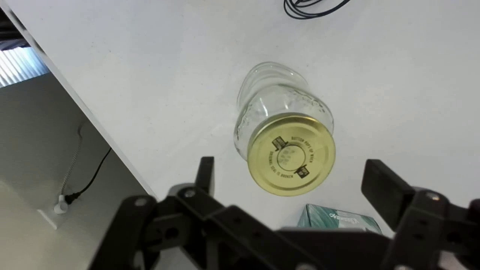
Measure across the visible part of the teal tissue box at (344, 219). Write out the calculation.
Real span ≈ 11.7 cm
Edges: (300, 215), (377, 223)
Apparent span = sqrt((377 - 300)^2 + (223 - 215)^2) = 77 px
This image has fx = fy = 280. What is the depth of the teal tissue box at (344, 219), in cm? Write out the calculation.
Depth = focal length * real span / apparent span = 280 * 11.7 / 77 = 42.5 cm
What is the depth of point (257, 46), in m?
0.341
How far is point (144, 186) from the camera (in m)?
0.446
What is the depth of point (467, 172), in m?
0.404
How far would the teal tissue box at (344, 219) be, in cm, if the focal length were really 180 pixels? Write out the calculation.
Depth = focal length * real span / apparent span = 180 * 11.7 / 77 = 27.4 cm
